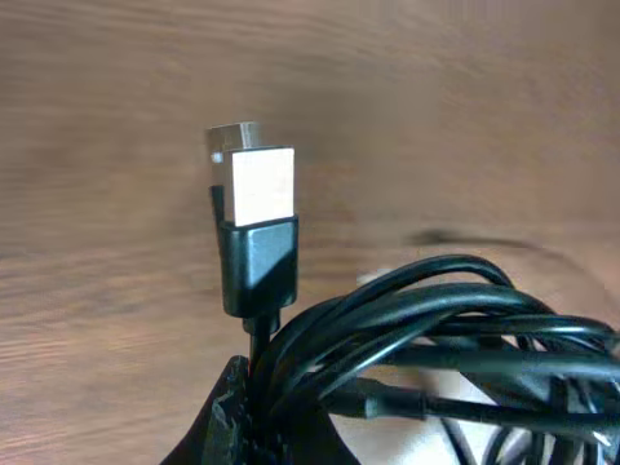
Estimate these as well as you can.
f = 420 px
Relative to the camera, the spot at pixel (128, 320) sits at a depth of 0.230m.
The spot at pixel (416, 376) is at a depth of 0.301m.
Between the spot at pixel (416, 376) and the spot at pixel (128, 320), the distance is 0.198m.
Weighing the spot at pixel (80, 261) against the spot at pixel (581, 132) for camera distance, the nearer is the spot at pixel (80, 261).
